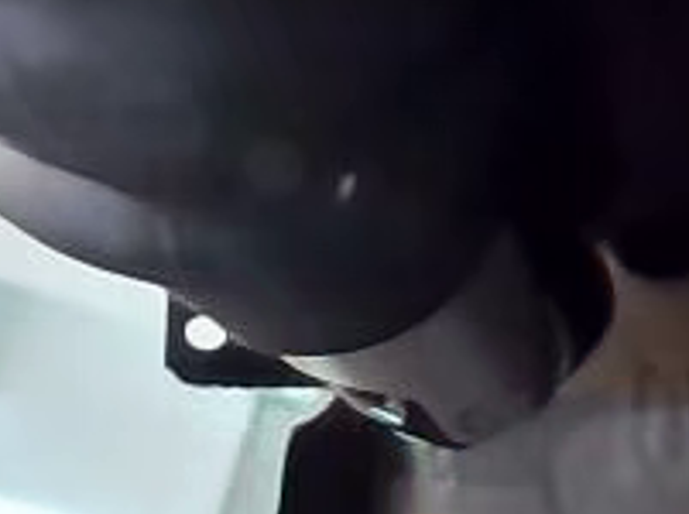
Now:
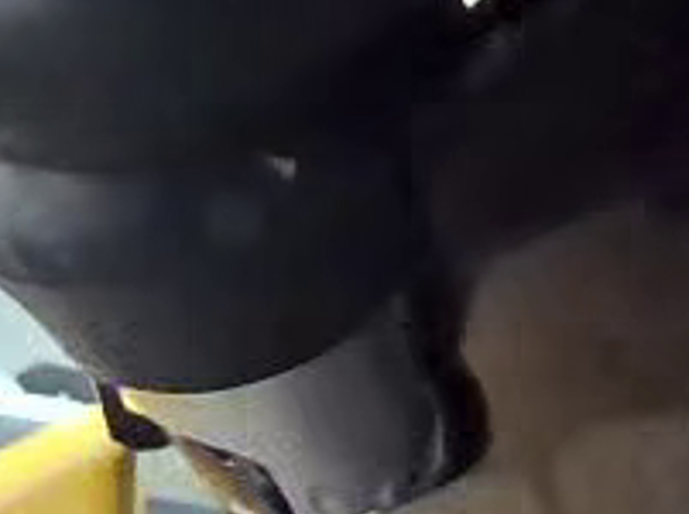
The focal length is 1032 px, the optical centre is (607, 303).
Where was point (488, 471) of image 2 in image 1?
on the gripper
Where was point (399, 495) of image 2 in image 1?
on the gripper
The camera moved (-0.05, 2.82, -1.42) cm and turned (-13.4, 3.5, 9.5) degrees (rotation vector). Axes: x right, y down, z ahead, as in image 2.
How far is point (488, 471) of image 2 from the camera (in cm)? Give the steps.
Same point in image 1: it moves with the camera, so can't triangulate
Depth by eye: about 10.2 cm
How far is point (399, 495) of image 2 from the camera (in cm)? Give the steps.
Same point in image 1: it moves with the camera, so can't triangulate
Depth by eye: about 9.1 cm
